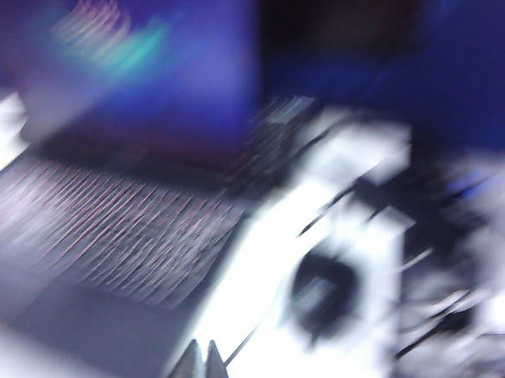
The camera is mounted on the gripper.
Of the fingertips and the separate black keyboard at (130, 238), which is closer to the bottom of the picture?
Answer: The fingertips
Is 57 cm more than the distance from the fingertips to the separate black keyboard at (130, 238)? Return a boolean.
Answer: True
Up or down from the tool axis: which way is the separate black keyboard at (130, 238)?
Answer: Down
